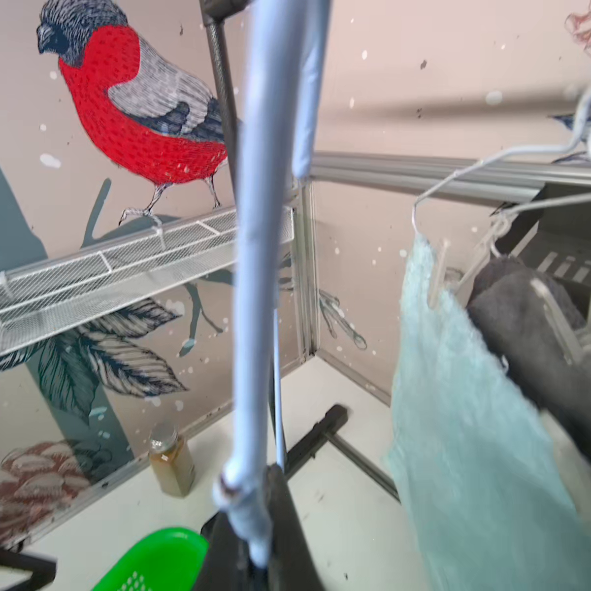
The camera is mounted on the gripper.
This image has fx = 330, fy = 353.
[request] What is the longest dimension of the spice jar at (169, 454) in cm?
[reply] roughly 12.2 centimeters
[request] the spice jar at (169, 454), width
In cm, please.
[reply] roughly 6.0 centimeters
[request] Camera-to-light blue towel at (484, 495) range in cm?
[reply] roughly 21.0 centimeters
